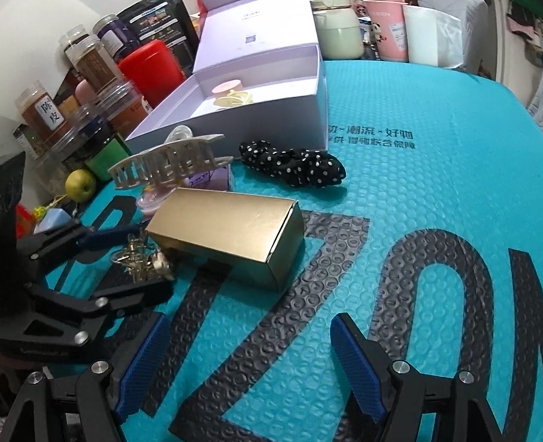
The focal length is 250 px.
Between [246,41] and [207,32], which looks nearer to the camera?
[246,41]

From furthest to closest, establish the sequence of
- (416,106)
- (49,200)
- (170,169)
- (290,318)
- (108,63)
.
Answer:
1. (49,200)
2. (108,63)
3. (416,106)
4. (170,169)
5. (290,318)

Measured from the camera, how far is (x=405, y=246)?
14.3 centimetres

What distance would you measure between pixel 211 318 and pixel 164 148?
136 mm

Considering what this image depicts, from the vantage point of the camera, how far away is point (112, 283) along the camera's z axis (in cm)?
18.7

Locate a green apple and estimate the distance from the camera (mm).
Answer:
[81, 185], 297 mm

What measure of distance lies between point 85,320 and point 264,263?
0.335ft

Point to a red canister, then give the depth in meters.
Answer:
(151, 70), 0.337 meters

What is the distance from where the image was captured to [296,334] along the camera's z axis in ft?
0.42

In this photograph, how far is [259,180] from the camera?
0.712 ft

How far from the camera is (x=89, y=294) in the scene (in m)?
0.18

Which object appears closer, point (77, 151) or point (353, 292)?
point (353, 292)

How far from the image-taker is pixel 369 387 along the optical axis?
67mm

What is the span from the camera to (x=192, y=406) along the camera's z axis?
0.11 m

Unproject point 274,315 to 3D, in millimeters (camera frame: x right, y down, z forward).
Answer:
(3, 55, 138)

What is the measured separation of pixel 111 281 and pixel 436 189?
284 millimetres

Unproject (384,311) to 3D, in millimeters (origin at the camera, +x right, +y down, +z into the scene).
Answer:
(64, 48, 122)

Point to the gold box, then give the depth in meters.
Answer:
(231, 233), 0.137 meters

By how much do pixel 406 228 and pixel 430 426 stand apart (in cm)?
12.3

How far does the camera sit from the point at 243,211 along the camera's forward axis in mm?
144
